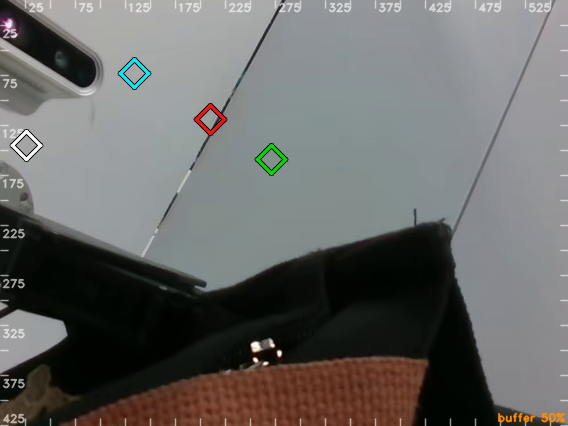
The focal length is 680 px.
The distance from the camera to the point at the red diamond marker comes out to 0.909 m.
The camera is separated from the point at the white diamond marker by 0.751 m.
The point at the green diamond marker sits 0.833 m from the camera.
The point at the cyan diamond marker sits 0.822 m from the camera.
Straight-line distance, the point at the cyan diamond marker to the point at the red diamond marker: 0.127 m.
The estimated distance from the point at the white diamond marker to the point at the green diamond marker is 0.278 m.
